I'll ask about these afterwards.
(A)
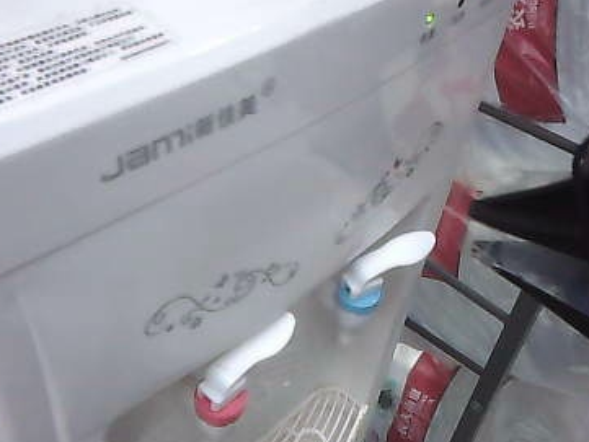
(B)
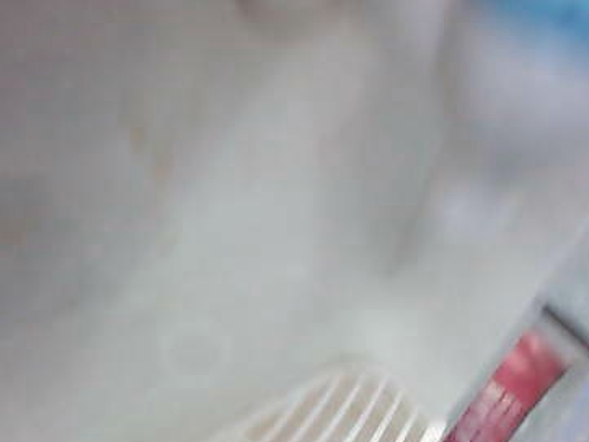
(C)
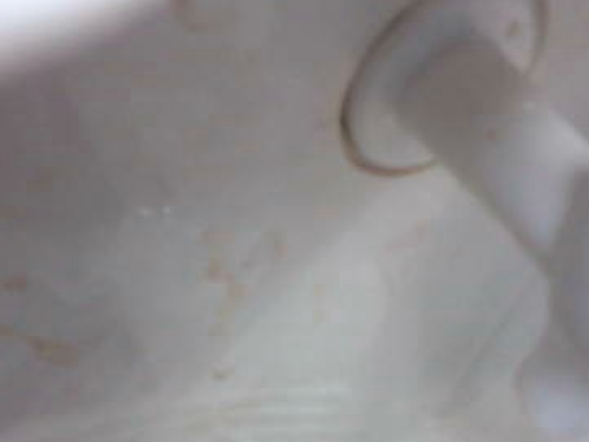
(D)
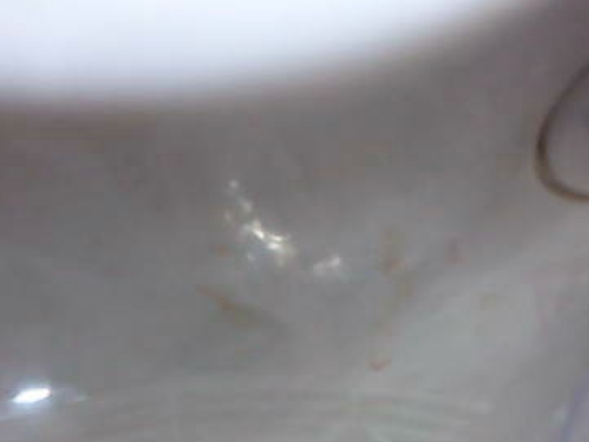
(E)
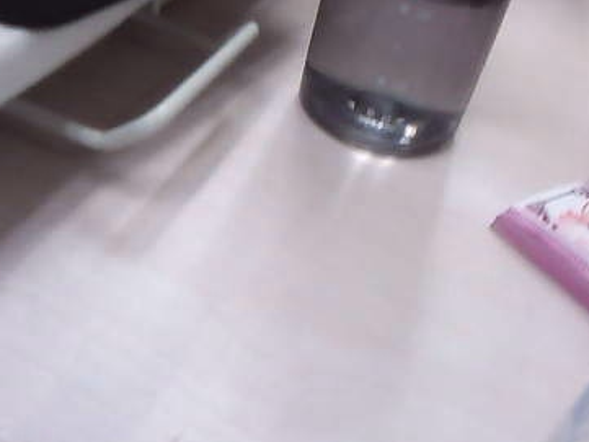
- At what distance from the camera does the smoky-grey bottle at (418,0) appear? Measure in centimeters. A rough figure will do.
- 27 centimetres
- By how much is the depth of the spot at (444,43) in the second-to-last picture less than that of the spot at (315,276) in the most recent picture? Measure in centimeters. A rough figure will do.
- 15 centimetres
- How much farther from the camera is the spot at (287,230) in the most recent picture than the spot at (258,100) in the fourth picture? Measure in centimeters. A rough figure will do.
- 17 centimetres
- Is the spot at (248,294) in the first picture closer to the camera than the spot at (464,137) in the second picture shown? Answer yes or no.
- No
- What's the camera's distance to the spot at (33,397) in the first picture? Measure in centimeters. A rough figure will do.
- 25 centimetres
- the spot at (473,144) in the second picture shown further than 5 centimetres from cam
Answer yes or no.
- Yes
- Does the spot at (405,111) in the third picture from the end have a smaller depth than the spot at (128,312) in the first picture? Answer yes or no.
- Yes
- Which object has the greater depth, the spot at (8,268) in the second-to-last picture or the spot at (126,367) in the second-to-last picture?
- The spot at (126,367) in the second-to-last picture
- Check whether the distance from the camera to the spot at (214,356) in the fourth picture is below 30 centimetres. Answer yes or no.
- Yes
